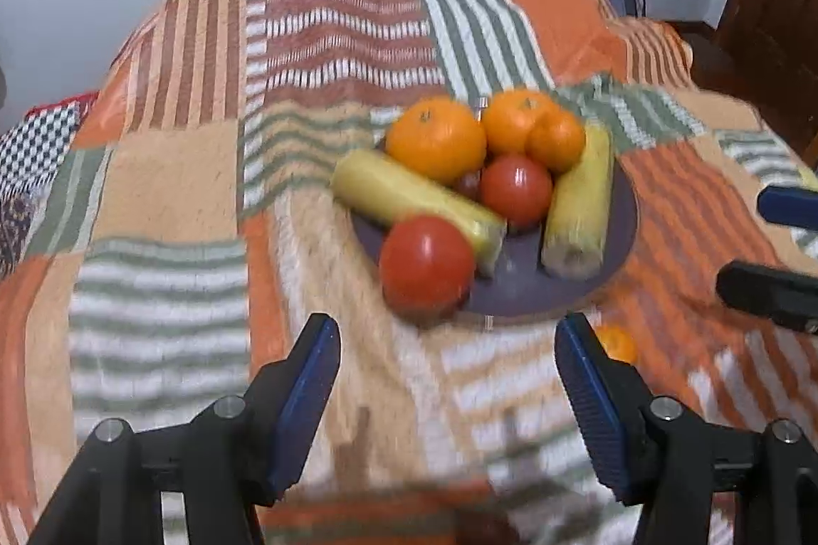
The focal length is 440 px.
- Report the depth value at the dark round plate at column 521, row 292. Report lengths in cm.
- 24.7 cm
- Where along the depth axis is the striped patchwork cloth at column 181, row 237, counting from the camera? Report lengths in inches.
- 10.3 in
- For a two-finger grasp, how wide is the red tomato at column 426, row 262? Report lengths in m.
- 0.046 m
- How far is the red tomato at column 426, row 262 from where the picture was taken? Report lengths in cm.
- 20.1 cm
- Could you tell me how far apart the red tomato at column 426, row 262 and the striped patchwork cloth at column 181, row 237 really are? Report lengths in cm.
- 18.4 cm
